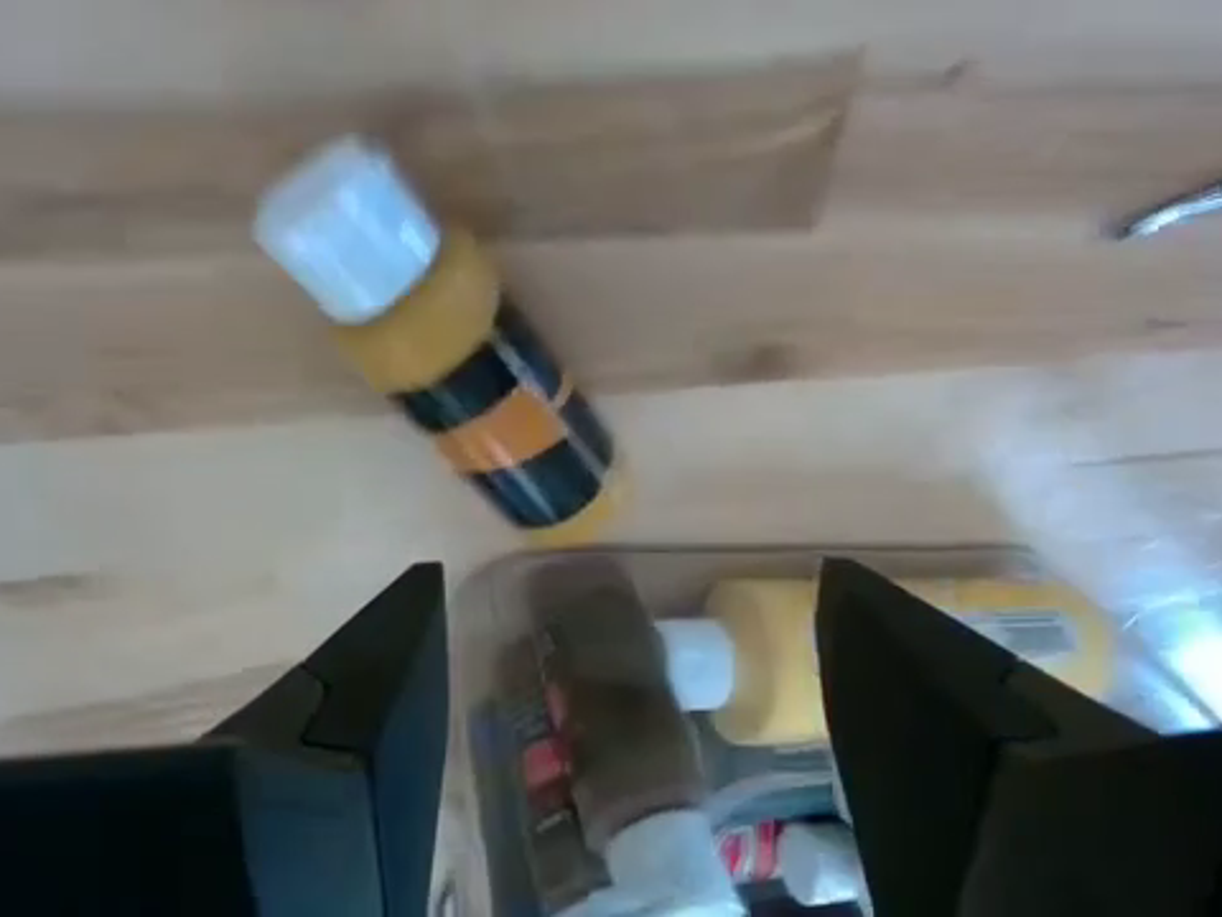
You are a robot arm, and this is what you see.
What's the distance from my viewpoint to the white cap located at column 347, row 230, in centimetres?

15.3 cm

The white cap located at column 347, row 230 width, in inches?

1.2 in

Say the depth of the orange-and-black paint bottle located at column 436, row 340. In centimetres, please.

16.7 cm

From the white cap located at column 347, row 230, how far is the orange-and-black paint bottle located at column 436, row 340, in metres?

0.027 m

